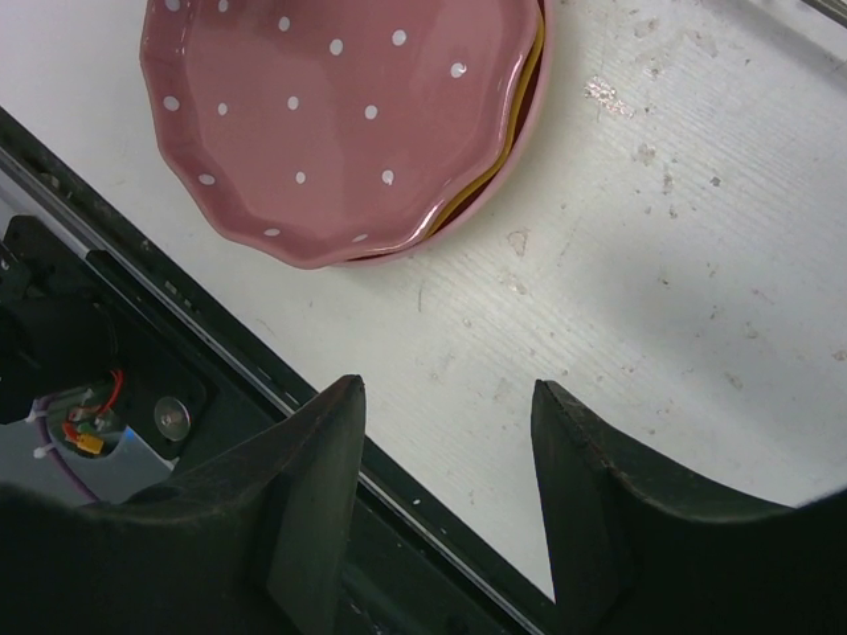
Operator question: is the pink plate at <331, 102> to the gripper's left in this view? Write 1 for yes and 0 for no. 1
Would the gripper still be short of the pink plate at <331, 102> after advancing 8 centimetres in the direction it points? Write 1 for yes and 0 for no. 1
